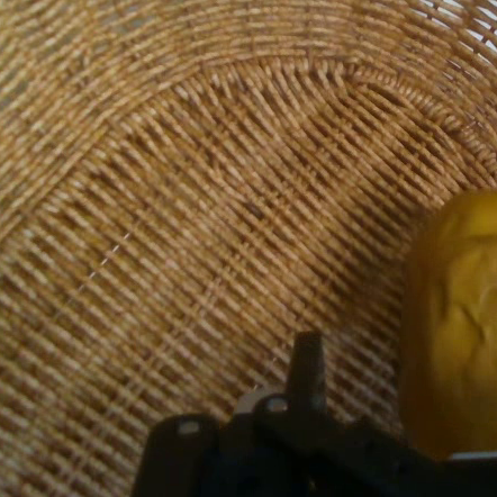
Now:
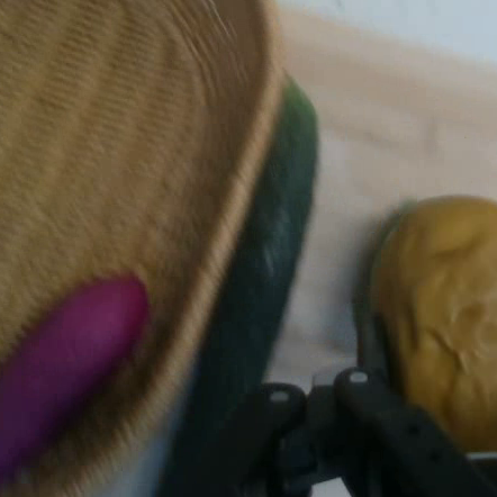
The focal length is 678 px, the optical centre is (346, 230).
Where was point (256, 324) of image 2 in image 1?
out of view
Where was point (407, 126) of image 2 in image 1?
out of view
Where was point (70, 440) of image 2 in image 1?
out of view
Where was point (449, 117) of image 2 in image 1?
out of view
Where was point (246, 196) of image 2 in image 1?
out of view
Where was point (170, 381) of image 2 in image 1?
out of view
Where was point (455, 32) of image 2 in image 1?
out of view
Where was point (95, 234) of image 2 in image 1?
out of view
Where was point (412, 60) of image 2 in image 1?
out of view
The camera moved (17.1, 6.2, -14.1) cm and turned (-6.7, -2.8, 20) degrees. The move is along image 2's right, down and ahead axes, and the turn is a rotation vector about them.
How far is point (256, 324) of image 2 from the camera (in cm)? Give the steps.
In image 1: out of view, so can't triangulate
Estimated depth: about 34.3 cm
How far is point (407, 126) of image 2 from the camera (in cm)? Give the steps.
In image 1: out of view, so can't triangulate
Estimated depth: about 39.2 cm
